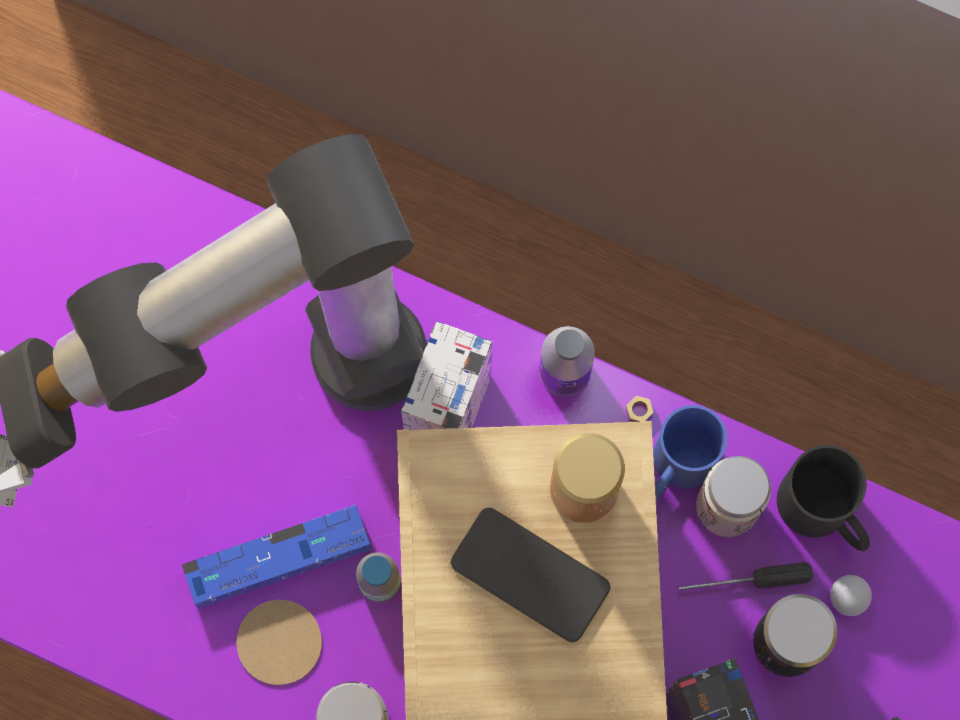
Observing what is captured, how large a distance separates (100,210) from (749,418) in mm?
1108

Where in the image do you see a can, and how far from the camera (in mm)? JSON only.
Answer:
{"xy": [586, 477], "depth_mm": 2343}

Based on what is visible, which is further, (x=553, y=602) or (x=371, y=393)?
(x=371, y=393)

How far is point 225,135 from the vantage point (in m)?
3.60

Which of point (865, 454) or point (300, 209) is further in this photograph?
point (865, 454)

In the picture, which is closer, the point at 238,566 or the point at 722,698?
the point at 722,698

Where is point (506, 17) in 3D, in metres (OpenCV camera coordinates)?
(0.030, -0.390, 2.901)

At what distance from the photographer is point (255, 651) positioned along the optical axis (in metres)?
2.67

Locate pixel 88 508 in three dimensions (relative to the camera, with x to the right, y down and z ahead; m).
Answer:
(-0.415, 0.158, 2.701)

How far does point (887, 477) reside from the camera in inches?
137.67

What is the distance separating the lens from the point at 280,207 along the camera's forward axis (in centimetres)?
217.7

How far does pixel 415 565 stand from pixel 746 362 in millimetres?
1182

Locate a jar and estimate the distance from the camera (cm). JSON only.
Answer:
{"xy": [733, 496], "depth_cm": 257.1}

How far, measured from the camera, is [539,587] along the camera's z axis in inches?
95.89

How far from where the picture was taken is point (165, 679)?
2662 millimetres

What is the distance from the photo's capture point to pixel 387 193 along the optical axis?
2.17m

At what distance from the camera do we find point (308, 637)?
2.67 m

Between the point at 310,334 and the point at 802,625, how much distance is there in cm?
61.3

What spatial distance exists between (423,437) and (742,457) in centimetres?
33.9
